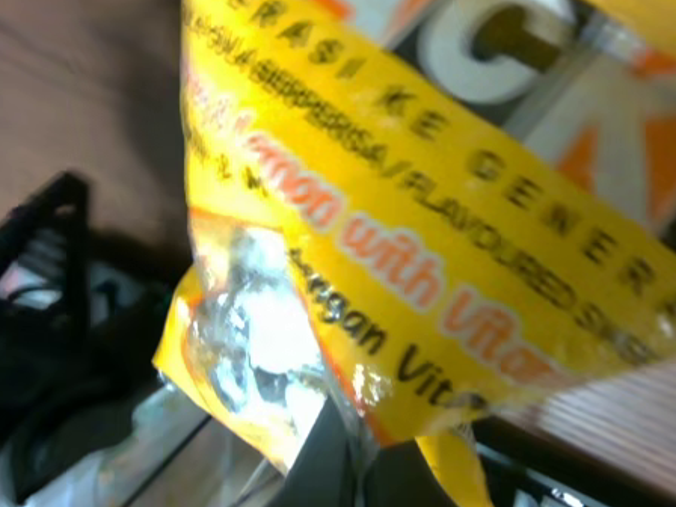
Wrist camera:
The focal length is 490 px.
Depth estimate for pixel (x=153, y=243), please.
I'd say 15.1 in.
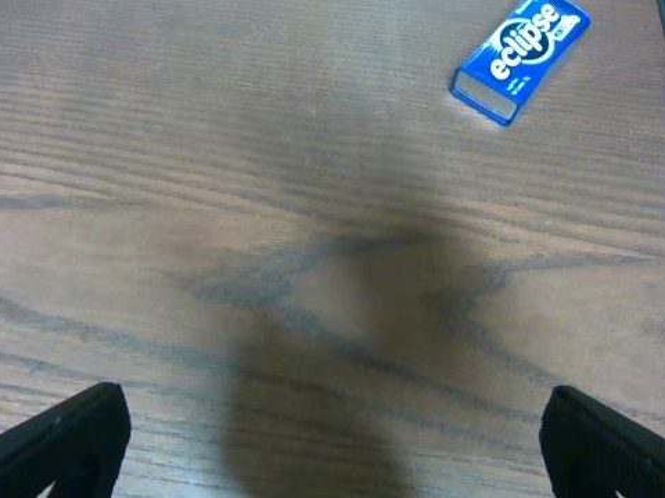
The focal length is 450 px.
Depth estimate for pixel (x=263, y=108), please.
I'd say 9.7 in.
